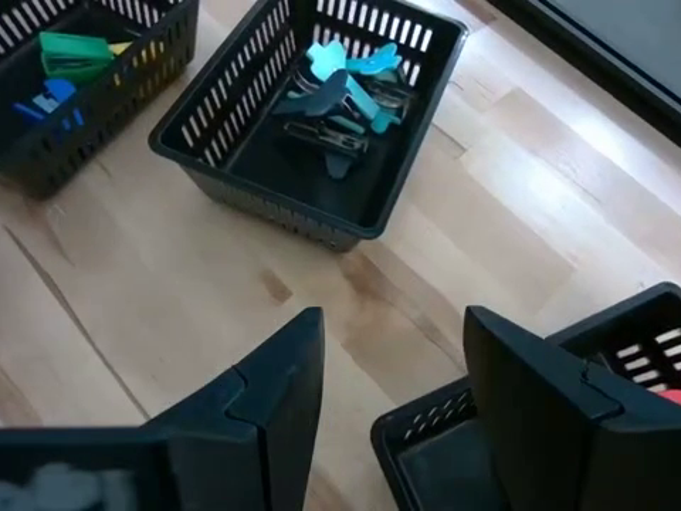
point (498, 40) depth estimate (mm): 339
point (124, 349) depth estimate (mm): 221
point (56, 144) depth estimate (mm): 224
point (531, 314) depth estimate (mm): 246
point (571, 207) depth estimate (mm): 279
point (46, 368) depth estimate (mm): 215
